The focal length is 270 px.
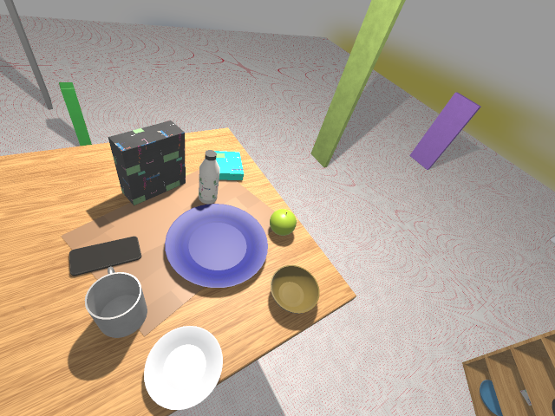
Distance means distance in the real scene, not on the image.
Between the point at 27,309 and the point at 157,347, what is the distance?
27.1cm

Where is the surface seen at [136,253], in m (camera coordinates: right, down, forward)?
(-0.342, 0.110, 0.664)

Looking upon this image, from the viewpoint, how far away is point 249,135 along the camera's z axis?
2752mm

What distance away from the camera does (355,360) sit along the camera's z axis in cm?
153.5

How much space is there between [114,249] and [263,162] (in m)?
1.947

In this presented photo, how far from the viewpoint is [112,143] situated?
2.127 feet

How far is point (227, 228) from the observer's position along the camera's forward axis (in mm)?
781

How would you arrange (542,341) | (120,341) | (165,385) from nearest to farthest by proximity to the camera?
(165,385), (120,341), (542,341)

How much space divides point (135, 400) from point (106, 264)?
11.48 inches

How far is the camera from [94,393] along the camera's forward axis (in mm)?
483

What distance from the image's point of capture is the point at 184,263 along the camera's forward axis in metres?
0.672

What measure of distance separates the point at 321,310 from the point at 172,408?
37.2 cm

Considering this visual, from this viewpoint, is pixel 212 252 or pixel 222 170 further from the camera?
pixel 222 170

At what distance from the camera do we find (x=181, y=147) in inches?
29.76

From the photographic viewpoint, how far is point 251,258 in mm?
726

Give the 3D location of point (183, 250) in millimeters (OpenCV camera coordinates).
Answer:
(-240, 109, 698)

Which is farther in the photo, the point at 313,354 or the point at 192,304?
the point at 313,354
